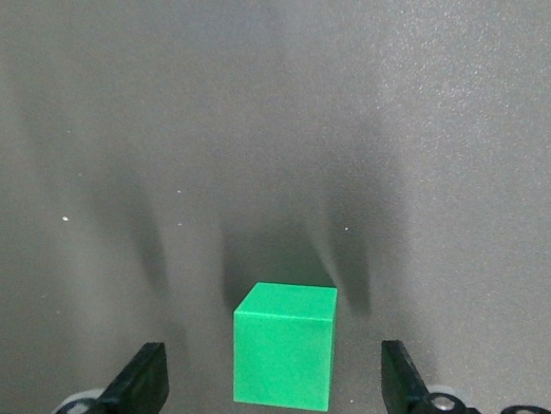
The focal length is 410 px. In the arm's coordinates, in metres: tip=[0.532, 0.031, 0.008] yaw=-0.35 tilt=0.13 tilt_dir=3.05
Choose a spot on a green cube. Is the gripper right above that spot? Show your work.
Green cube: pixel (284, 323)
Going straight down, the gripper lands at: (275, 372)
Error right in the picture ≈ 0.008 m
Error up in the picture ≈ 0.030 m
Picture right, in the arm's axes = (cos(yaw), sin(yaw)) = (cos(-0.35), sin(-0.35)) = (0.939, -0.343)
Picture up, in the arm's axes = (-sin(yaw), cos(yaw)) = (0.343, 0.939)
Move = error right × picture right + error up × picture up = 0.008 × (0.939, -0.343) + 0.030 × (0.343, 0.939) = (0.018, 0.025) m
Goal = tip + move = (0.532, 0.031) + (0.018, 0.025) = (0.550, 0.056) m
Length of the move = √(0.018² + 0.025²) = 0.031 m
Lined up (within 0.02 m)? 0.031 ≥ 0.02, so no
